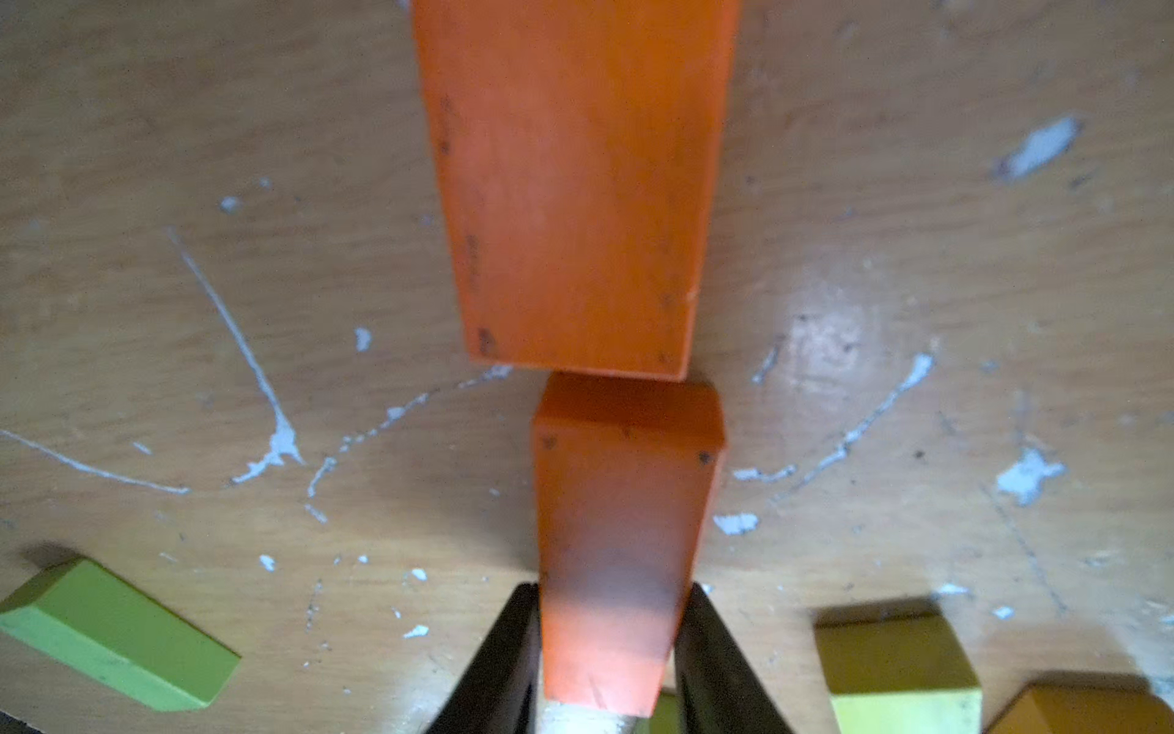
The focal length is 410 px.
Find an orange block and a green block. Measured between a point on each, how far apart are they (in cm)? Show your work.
Orange block: at (630, 439), depth ≈ 5.9 cm
Green block: at (136, 653), depth ≈ 12.7 cm
Offset across the image ≈ 16.5 cm
Depth offset = 12.7 − 5.9 = 6.8 cm
Straight-line distance = √(offset across the image² + depth offset²) = √(16.5² + 6.8²) = 17.8 cm
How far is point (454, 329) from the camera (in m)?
0.068
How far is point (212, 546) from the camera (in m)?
0.110
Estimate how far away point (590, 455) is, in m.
0.061
